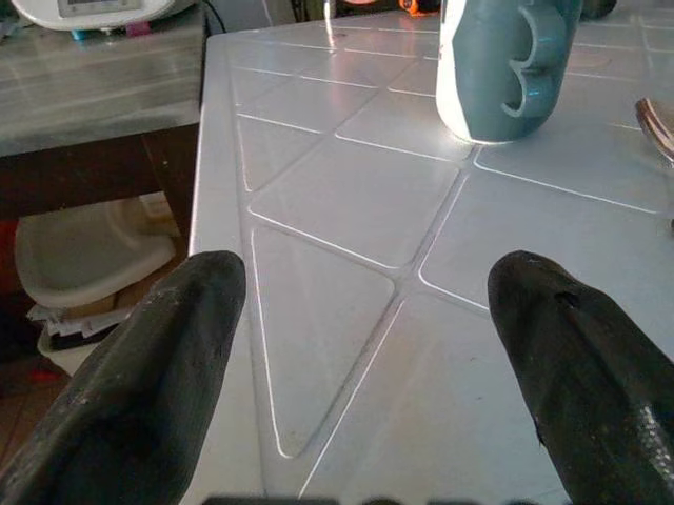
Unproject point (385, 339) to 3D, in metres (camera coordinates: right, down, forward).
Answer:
(0.017, 0.033, 0.156)

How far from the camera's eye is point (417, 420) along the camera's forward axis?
130mm

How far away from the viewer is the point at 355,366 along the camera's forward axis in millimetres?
148

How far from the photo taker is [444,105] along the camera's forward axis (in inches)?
10.62

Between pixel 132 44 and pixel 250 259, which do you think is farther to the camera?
pixel 132 44

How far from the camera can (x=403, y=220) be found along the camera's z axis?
21.5 cm

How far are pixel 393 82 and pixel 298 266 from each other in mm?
262

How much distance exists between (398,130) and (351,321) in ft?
0.593

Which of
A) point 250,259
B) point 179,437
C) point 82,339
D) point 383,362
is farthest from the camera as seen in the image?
point 82,339

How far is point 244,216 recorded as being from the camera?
0.759ft

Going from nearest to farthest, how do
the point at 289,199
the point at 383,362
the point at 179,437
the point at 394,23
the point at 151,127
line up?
the point at 179,437 < the point at 383,362 < the point at 289,199 < the point at 151,127 < the point at 394,23

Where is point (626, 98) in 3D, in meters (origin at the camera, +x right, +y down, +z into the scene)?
(0.216, -0.115, 0.317)

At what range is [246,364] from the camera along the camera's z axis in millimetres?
152

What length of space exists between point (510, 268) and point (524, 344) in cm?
1.8

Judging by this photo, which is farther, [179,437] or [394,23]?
[394,23]

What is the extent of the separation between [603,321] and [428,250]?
12.7 centimetres

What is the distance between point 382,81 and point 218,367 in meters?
0.360

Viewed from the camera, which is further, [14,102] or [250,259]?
[14,102]

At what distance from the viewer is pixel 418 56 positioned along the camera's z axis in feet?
1.480

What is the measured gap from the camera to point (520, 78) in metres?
0.226

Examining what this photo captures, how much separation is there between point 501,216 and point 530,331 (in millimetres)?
140

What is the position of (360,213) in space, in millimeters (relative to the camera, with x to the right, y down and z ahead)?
(11, -20, 223)

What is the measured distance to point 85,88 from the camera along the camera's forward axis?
45.8 centimetres
